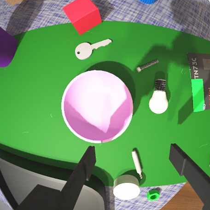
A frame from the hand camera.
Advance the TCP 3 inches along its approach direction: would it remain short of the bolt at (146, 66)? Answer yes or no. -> no
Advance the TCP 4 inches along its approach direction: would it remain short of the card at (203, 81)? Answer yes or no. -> no
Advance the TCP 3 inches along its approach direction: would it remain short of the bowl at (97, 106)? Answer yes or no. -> no
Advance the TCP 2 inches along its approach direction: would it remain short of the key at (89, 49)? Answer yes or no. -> no
